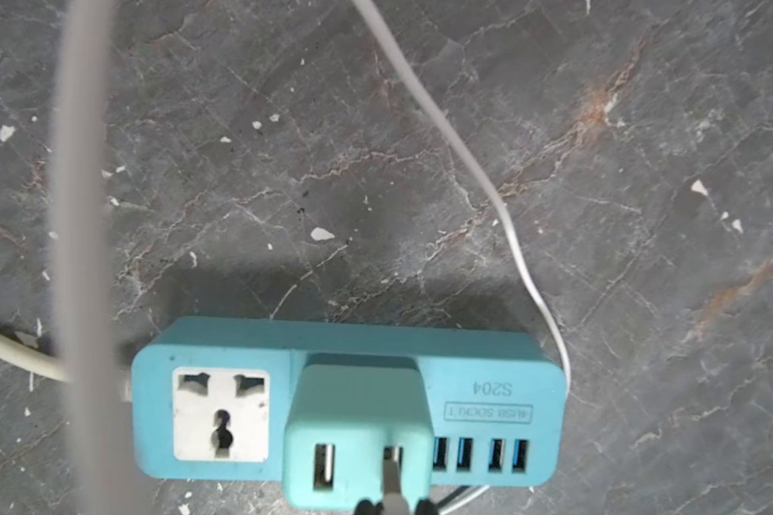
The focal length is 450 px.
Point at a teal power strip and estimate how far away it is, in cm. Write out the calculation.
Location: (220, 369)
Endpoints: (133, 407), (561, 425)
Apparent size = √((561 - 133)² + (425 - 407)²) = 428 px
Actual size ≈ 15.7 cm
Distance from the camera = focal length × actual size / apparent size = 450 × 15.7 / 428 = 16.5 cm
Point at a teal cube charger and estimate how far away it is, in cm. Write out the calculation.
Location: (358, 421)
Endpoints: (284, 431), (433, 436)
Apparent size = √((433 - 284)² + (436 - 431)²) = 149 px
Actual size ≈ 3.9 cm
Distance from the camera = focal length × actual size / apparent size = 450 × 3.9 / 149 = 11.8 cm
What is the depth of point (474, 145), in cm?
18.2
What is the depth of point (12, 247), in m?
0.18
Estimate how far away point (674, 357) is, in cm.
20.5
